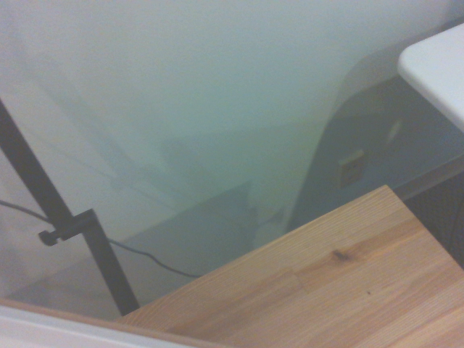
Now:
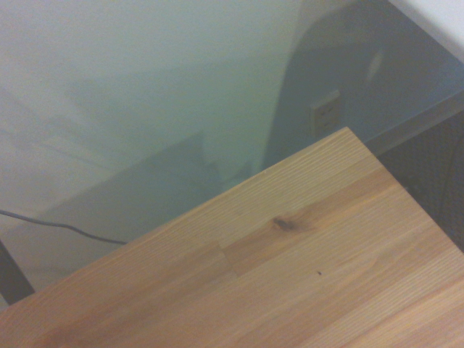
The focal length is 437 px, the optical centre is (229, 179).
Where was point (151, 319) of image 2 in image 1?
[244, 321]
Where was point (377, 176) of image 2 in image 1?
[409, 223]
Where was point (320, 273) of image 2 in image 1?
[369, 293]
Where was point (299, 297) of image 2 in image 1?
[355, 309]
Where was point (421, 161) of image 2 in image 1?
[431, 213]
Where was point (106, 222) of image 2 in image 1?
[162, 254]
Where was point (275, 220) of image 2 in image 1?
[334, 252]
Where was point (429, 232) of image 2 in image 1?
[449, 266]
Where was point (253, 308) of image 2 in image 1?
[320, 316]
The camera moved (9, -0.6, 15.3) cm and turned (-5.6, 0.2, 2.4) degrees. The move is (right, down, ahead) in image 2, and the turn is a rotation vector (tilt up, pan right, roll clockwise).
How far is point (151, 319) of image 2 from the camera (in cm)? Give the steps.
Same point in image 1: (244, 321)
Lens distortion: small
Without the rotation = (244, 321) rotated by (5.6, -0.2, -2.4) degrees = (247, 274)
Parallax in x = 247 - 151 = 96 px
Pixels from centre = 247 - 229 = 18 px
Depth = (focal length · move right - pixels from centre · move ahead) / parallax = (437 · 9 - 18 · 15.3) / 96 = (3933 - 275.4) / 96 = 3657.6 / 96 = 38.1 cm
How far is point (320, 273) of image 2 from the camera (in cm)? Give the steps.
Same point in image 1: (369, 293)
Lens distortion: small
Without the rotation = (369, 293) rotated by (5.6, -0.2, -2.4) degrees = (368, 243)
Parallax in x = 368 - 320 = 48 px
Pixels from centre = 368 - 229 = 139 px
Depth = (focal length · move right - pixels from centre · move ahead) / parallax = (437 · 9 - 139 · 15.3) / 48 = (3933 - 2126.7) / 48 = 1806.3 / 48 = 37.6 cm
